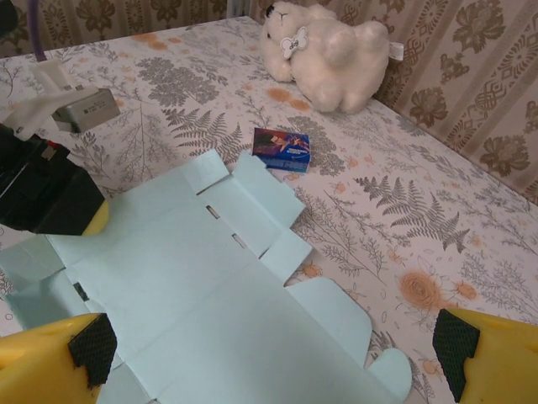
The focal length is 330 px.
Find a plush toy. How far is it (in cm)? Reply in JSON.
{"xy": [328, 50], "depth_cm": 44.6}
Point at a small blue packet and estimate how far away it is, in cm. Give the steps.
Location: (282, 145)
Endpoints: (253, 146), (310, 154)
Size in the image = sqrt((310 - 253)^2 + (154 - 146)^2) = 58 px
Actual size: about 7.3 cm
Depth = focal length * actual size / size in the image = 330 * 7.3 / 58 = 41.5 cm
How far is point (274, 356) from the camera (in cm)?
28.1
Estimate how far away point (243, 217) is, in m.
0.369
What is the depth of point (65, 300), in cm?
28.0
